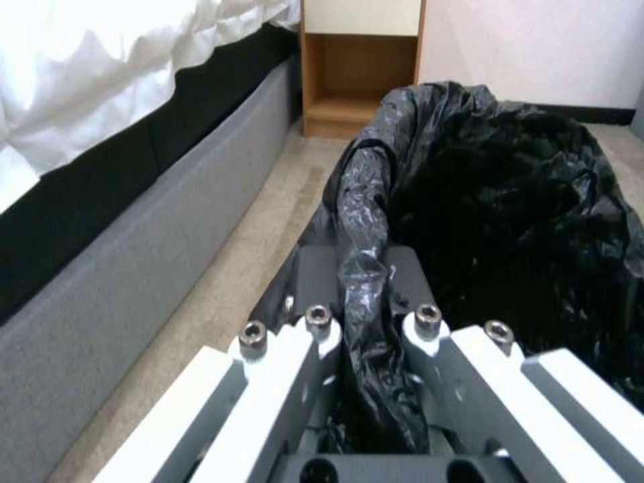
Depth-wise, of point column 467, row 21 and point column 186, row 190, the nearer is point column 186, row 190.
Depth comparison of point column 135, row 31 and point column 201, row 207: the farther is point column 201, row 207.
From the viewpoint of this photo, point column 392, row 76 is 53.3 inches away.
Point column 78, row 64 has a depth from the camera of 14.0 inches.
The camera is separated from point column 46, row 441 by 16.7 inches.
